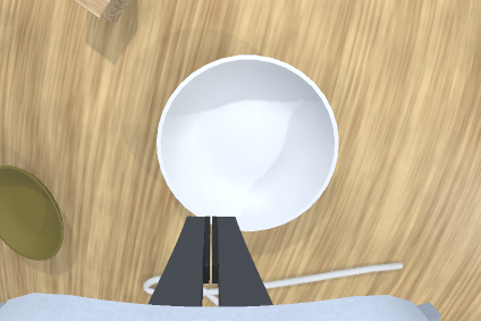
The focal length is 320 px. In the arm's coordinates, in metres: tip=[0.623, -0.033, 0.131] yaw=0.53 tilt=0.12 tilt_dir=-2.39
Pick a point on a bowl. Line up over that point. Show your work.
Bowl: pixel (247, 142)
Going straight down, the gripper lands at: (231, 138)
Gap right in the image ≈ 0.012 m
Gap up in the image ≈ -0.003 m
Image right, in the arm's axes = (cos(yaw), sin(yaw)) = (cos(0.53), sin(0.53)) = (0.863, 0.506)
Image up, in the arm's axes = (-sin(yaw), cos(yaw)) = (-0.506, 0.863)
Move = gap right × image right + gap up × image up = 0.012 × (0.863, 0.506) + (-0.003) × (-0.506, 0.863) = (0.012, 0.003) m
Goal = tip + move = (0.623, -0.033) + (0.012, 0.003) = (0.635, -0.030) m
Length of the move = √(0.012² + 0.003²) = 0.012 m
Already lined up (within 0.02 m)? 0.012 < 0.02, so yes
